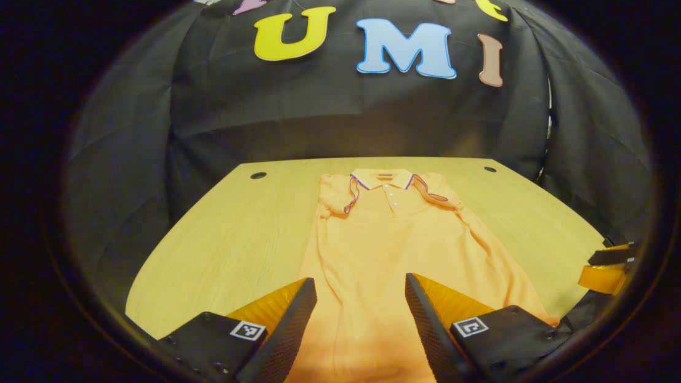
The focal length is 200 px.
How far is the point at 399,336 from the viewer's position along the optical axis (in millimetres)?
165

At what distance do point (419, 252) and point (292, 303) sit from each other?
0.256 metres

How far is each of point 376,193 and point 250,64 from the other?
0.744 m

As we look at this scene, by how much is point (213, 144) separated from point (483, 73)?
122.2 cm

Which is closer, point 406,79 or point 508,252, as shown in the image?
point 508,252

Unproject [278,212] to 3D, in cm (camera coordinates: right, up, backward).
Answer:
(-14.2, -5.3, -43.4)

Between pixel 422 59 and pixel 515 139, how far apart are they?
25.49 inches

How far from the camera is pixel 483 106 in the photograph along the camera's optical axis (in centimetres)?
60.5

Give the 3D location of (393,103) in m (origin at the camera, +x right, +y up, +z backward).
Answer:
(0.188, 0.368, -0.639)

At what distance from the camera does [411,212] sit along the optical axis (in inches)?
15.73

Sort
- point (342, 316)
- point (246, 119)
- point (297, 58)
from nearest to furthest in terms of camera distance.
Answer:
point (342, 316), point (297, 58), point (246, 119)

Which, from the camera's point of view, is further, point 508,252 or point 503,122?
point 503,122

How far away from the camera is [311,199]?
1.599 feet

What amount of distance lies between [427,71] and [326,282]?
794mm

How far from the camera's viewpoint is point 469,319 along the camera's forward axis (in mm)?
59

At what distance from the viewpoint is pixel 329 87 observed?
0.624 metres

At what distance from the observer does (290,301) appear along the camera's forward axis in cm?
10.1

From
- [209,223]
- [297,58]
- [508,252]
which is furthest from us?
[297,58]

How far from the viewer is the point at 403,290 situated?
0.231 m

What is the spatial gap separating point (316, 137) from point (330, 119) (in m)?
0.099

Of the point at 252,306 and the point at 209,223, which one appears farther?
the point at 209,223

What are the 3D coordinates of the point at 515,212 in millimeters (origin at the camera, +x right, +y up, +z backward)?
(448, -59, -357)

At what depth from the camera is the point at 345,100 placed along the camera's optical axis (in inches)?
25.38
